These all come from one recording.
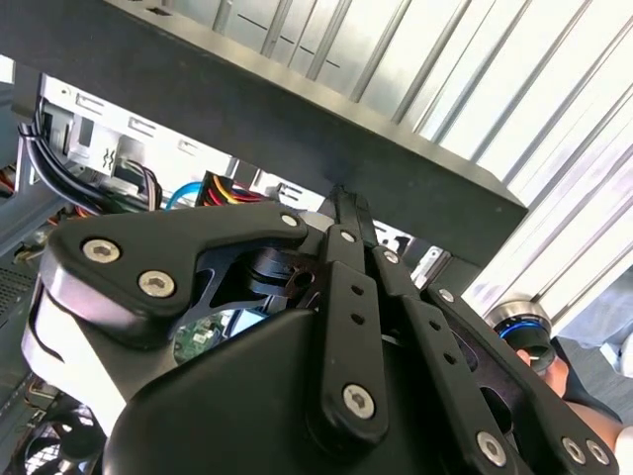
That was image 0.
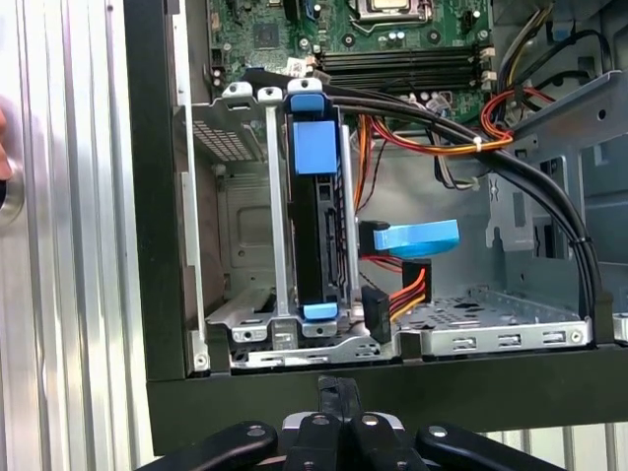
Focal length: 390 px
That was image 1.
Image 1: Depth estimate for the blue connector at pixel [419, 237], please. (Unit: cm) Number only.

16.0

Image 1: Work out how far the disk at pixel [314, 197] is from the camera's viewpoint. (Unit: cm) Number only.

20.0

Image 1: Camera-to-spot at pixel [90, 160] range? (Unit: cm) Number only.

35.2

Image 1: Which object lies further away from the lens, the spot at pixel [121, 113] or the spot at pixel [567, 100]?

spot at pixel [121, 113]

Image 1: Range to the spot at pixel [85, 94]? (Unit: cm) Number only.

35.3

